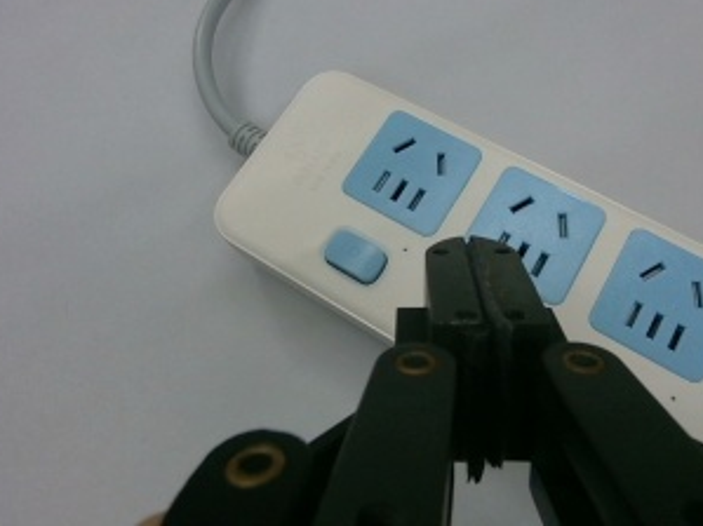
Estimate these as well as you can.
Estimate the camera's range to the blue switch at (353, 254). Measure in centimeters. Approx. 15.2 cm.
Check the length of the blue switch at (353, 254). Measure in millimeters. Approx. 18 mm.
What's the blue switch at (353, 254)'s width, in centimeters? Approx. 1.3 cm.
